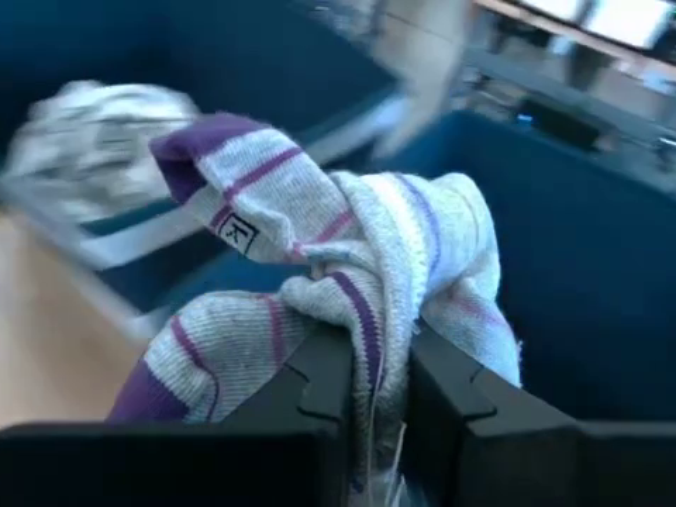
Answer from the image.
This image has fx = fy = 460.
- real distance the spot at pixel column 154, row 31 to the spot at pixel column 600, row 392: 585 millimetres
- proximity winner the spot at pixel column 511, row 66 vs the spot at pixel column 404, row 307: the spot at pixel column 404, row 307
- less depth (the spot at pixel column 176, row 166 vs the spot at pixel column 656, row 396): the spot at pixel column 176, row 166
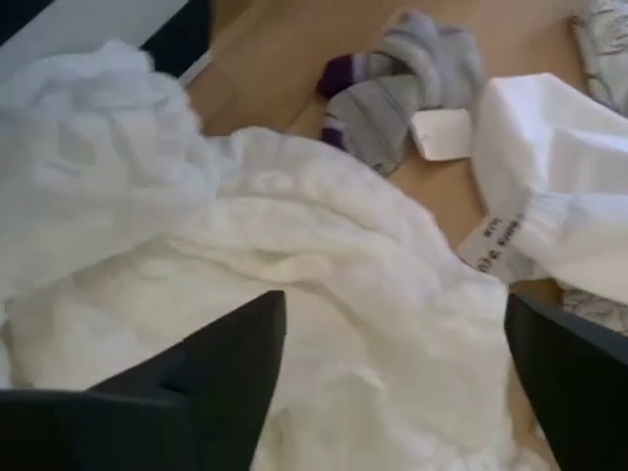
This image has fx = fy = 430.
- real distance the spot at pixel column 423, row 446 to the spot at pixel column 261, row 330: 134 millimetres
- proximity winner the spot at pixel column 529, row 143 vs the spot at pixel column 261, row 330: the spot at pixel column 261, row 330
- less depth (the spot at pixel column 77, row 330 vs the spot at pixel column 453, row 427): the spot at pixel column 77, row 330
